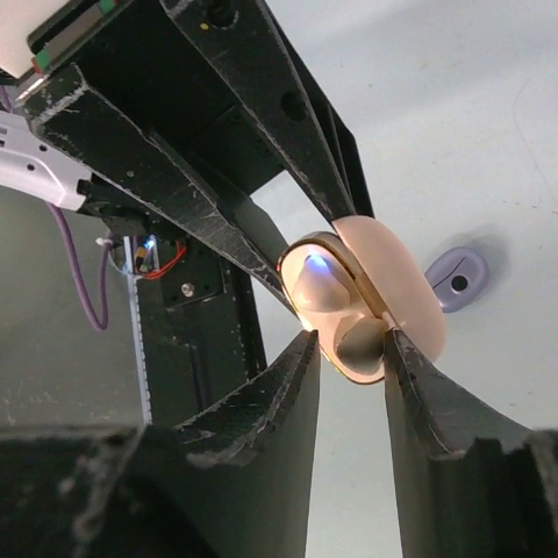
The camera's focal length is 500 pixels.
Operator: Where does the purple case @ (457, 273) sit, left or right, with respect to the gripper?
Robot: right
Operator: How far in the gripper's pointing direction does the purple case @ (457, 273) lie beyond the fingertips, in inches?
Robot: ~8.0 in
